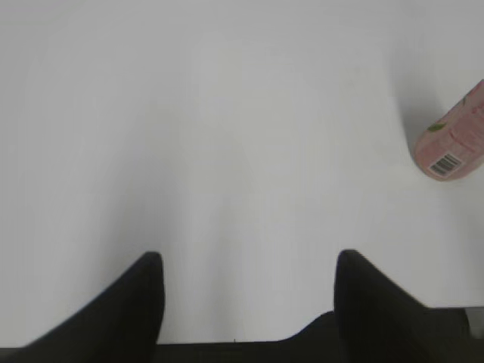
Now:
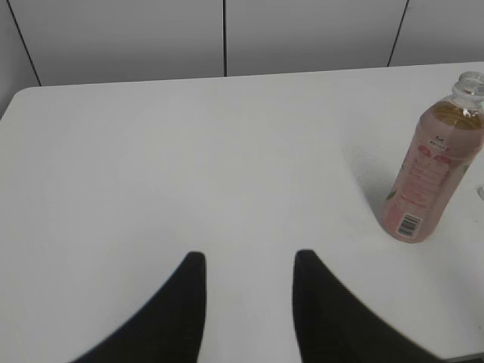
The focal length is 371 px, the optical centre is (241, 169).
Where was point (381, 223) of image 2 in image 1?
[413, 154]
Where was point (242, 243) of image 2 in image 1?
[256, 155]
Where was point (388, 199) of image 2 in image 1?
[430, 131]
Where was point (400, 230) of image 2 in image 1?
[433, 167]
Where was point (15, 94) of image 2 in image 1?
out of view
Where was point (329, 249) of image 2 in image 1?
[350, 176]
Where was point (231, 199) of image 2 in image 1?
[250, 100]
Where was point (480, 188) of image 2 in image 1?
out of view
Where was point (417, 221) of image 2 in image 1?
[458, 163]
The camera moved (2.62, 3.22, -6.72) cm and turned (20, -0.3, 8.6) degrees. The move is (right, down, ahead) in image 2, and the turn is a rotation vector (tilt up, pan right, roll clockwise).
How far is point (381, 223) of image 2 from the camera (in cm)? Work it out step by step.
In image 1: (413, 154)
Lens distortion: small
With the camera's turn undone = (413, 154) rotated by (-20, 0.3, -8.6) degrees = (427, 259)
Disparity in x = 427 - 381 = 46 px
Pixels from centre = 427 - 241 = 186 px
Depth = (focal length * move right - pixels from centre * move ahead) / disparity = (371 * 2.62 - 186 * (-6.72)) / 46 = (972.02 - (-1249.92)) / 46 = 2221.94 / 46 = 48.3 cm
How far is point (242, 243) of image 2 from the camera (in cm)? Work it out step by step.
In image 1: (256, 155)
Lens distortion: small
With the camera's turn undone = (256, 155) rotated by (-20, 0.3, -8.6) degrees = (266, 285)
Disparity in y = 285 - 243 = 42 px
Pixels from centre = 285 - 169 = 116 px
Depth = (focal length * move down - pixels from centre * move ahead) / disparity = (371 * 3.22 - 116 * (-6.72)) / 42 = (1194.62 - (-779.52)) / 42 = 1974.14 / 42 = 47.0 cm
